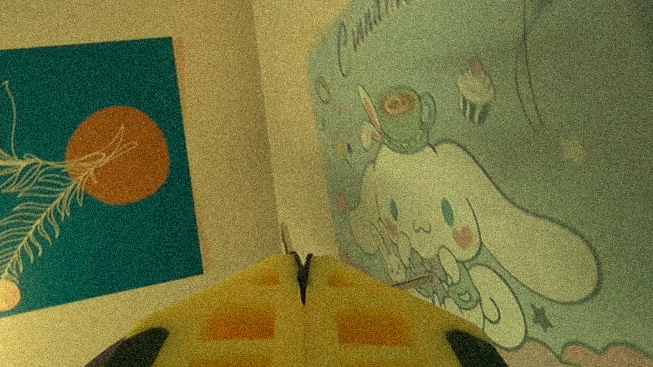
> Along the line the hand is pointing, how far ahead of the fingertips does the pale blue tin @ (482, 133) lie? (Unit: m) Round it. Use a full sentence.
Measured along the approach axis, the fingertips are short of the pale blue tin @ (482, 133) by 0.13 metres.
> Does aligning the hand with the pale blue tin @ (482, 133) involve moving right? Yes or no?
Yes.
